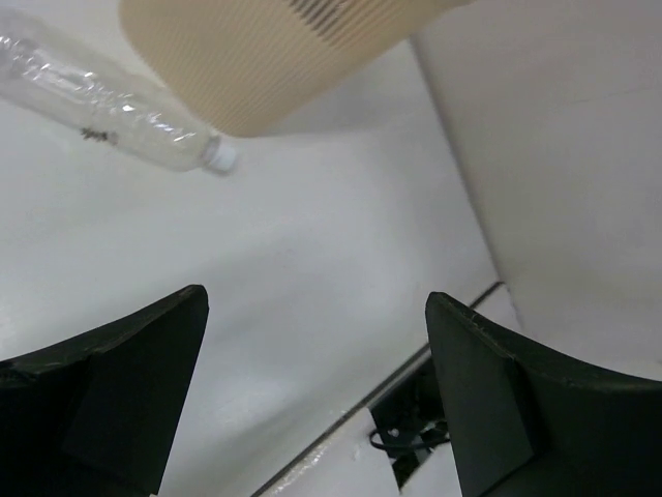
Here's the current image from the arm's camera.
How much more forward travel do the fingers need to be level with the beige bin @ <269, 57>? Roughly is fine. 0.25 m
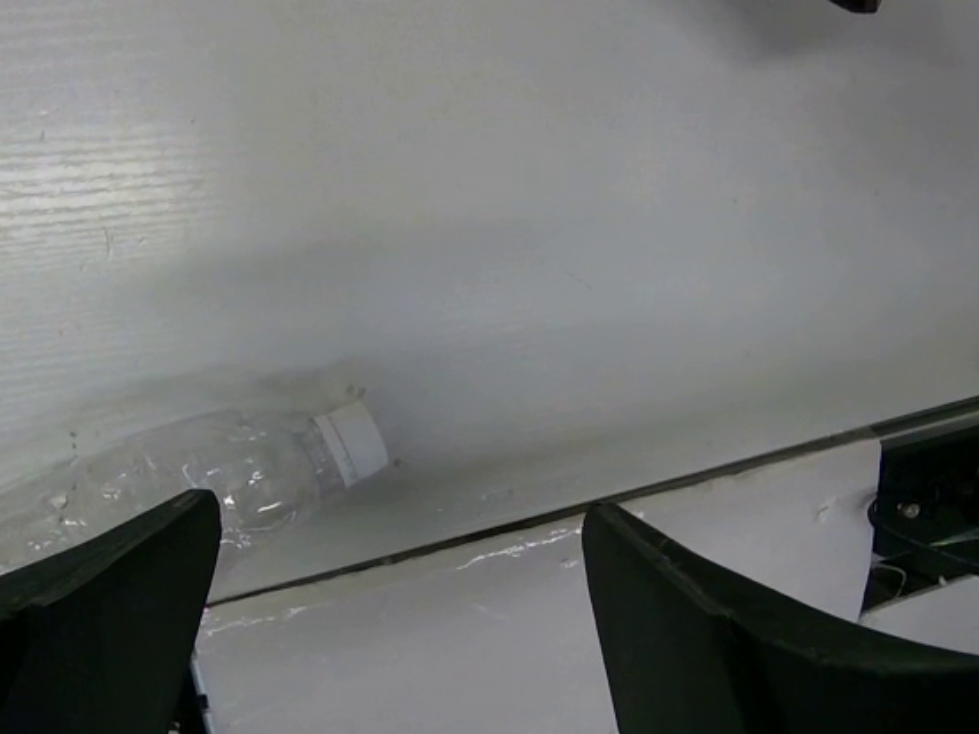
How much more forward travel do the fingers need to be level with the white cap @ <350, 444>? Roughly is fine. 0.09 m
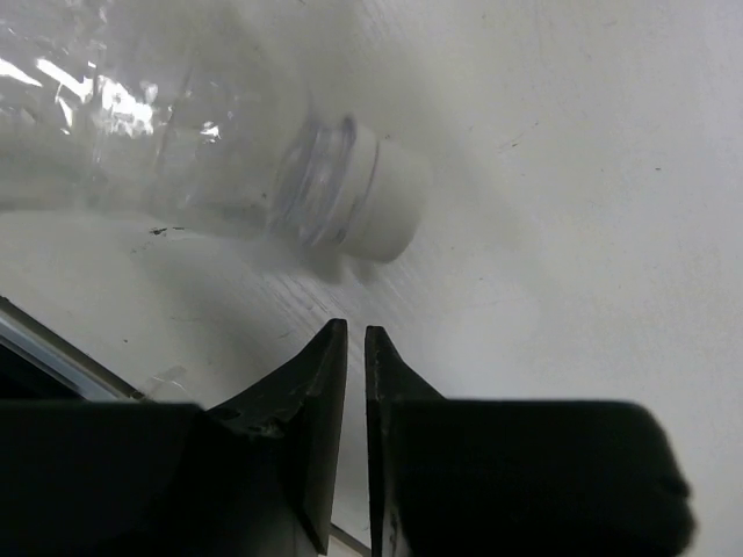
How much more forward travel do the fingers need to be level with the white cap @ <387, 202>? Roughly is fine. 0.03 m
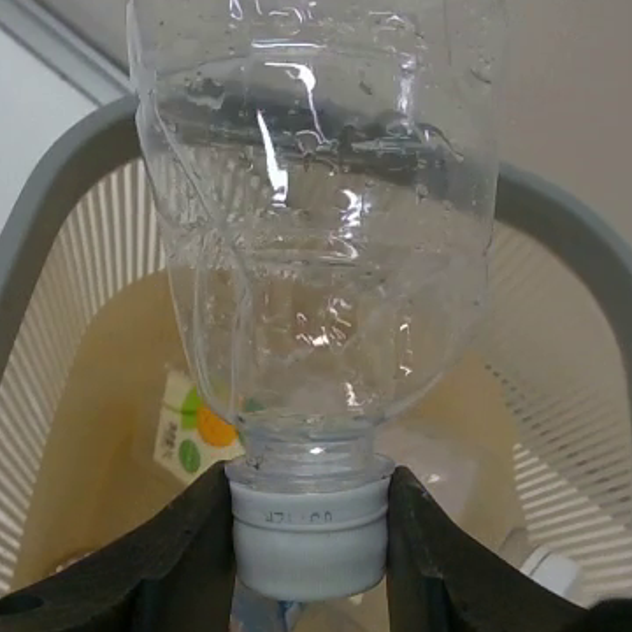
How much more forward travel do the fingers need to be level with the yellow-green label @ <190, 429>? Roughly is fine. 0.11 m
